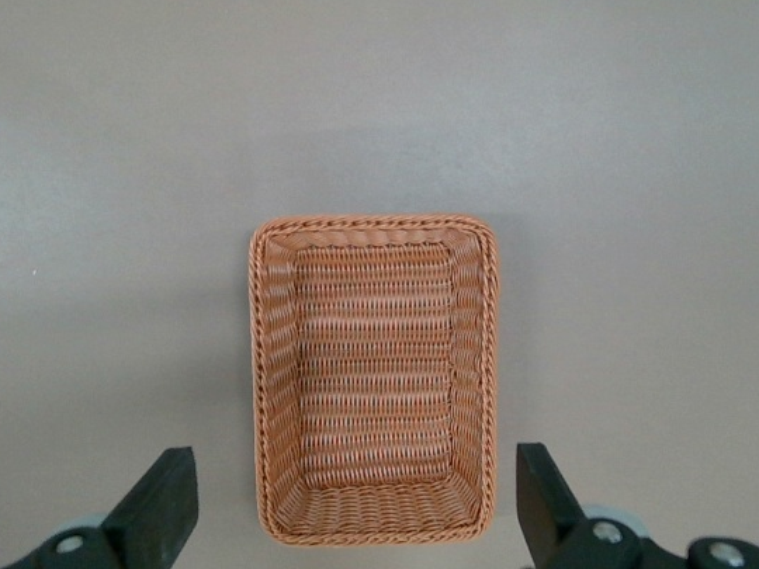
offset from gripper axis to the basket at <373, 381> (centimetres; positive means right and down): (-1, 13)
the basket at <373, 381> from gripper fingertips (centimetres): 43
